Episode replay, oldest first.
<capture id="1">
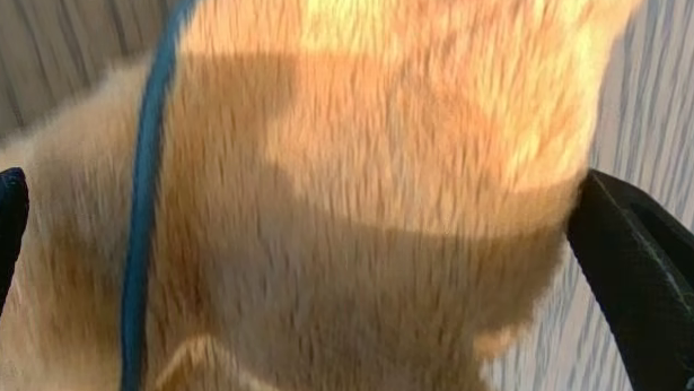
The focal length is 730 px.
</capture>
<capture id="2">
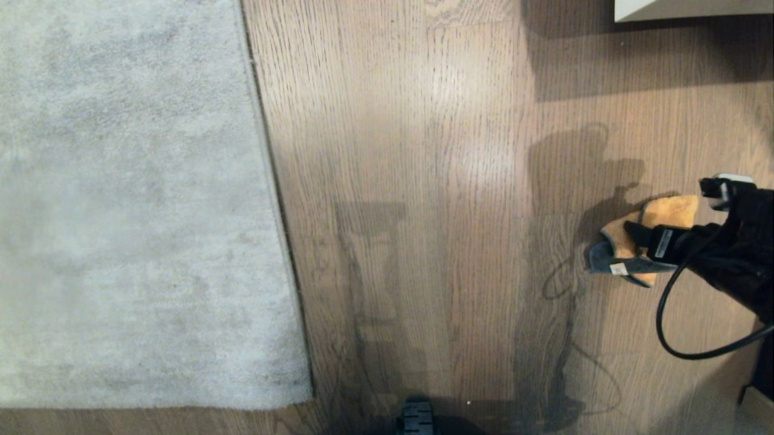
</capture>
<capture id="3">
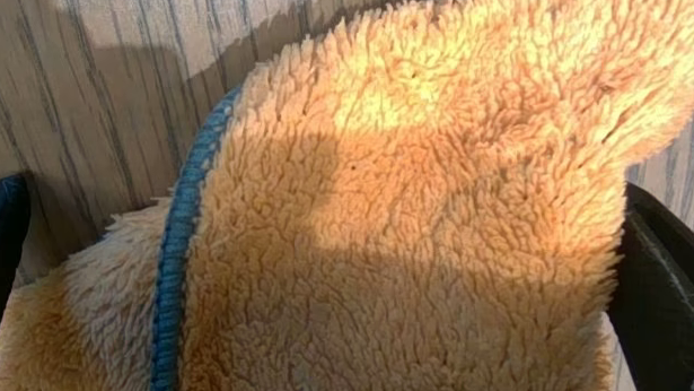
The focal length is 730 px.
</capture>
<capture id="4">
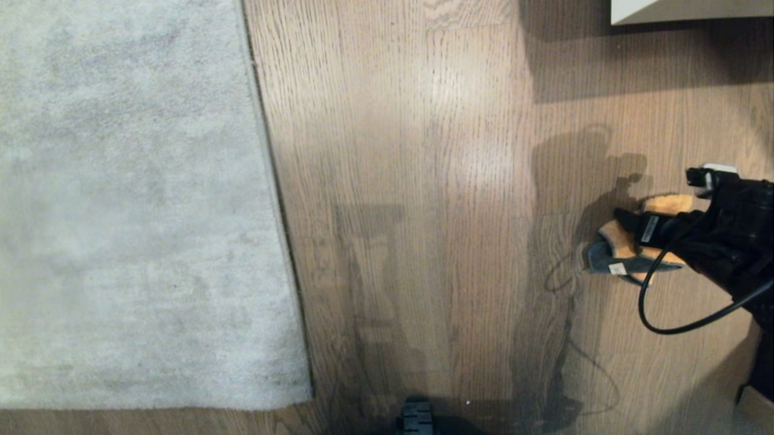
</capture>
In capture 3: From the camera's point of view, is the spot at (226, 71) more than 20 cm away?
No.
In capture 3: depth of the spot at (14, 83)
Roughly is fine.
10 cm.
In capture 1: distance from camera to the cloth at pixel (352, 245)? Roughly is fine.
12 cm.
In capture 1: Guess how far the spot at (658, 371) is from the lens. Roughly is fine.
10 cm.
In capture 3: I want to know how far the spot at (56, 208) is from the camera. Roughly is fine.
11 cm.
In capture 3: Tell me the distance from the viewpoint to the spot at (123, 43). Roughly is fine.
10 cm.
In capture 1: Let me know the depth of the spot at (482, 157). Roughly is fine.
11 cm.
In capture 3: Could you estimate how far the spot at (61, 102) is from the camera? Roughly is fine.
10 cm.
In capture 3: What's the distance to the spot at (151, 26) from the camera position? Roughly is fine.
10 cm.
